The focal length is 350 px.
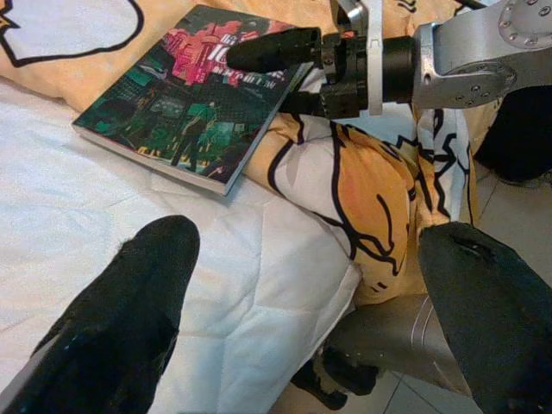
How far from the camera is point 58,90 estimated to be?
0.296 m

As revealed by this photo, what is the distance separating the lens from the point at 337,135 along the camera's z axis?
1.027 ft

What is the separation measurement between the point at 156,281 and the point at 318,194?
0.740 feet

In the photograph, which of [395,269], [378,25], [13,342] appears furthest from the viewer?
[395,269]

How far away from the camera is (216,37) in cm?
33.6

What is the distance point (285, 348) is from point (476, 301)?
0.245m

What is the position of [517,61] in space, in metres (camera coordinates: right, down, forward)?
(0.145, -0.088, 0.210)

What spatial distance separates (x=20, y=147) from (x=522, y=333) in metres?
0.337

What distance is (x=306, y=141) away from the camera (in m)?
0.299

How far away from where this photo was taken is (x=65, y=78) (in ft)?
0.953

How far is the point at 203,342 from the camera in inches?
9.75

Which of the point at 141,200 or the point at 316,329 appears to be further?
the point at 316,329

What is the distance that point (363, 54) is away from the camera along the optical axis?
0.242 m

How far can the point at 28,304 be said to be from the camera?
8.72 inches

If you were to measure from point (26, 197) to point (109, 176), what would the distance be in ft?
0.193

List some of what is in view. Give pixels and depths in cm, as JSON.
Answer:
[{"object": "book", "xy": [191, 113], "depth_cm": 29.4}]

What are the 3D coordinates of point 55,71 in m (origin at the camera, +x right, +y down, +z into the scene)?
(-0.188, -0.113, 0.289)

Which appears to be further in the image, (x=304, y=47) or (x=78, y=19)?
(x=78, y=19)
